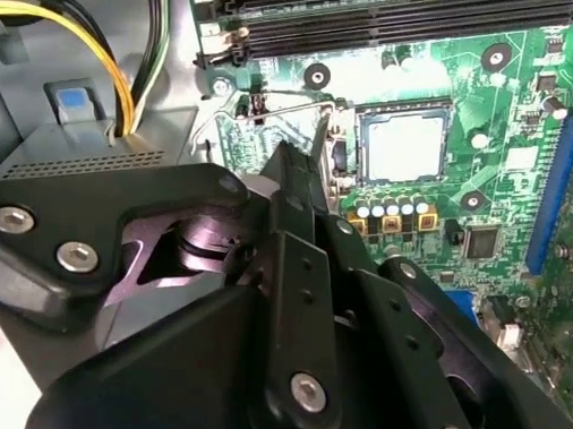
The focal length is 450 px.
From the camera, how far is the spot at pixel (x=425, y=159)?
Approximately 21.8 centimetres
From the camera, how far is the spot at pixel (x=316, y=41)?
Approximately 18.4 centimetres
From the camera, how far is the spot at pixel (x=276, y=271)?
Approximately 8.8 centimetres
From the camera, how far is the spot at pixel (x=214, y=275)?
Approximately 11.4 centimetres
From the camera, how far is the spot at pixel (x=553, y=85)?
Approximately 19.8 centimetres
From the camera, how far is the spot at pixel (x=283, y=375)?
Approximately 6.5 centimetres
